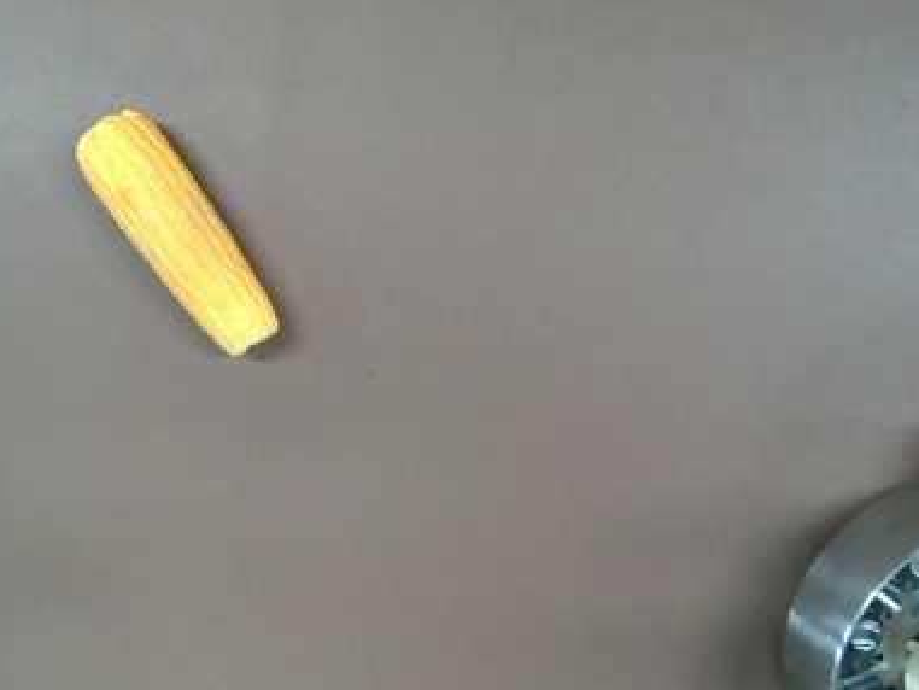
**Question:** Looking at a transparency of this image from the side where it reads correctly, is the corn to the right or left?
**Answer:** left

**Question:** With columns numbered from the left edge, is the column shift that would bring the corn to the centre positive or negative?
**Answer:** positive

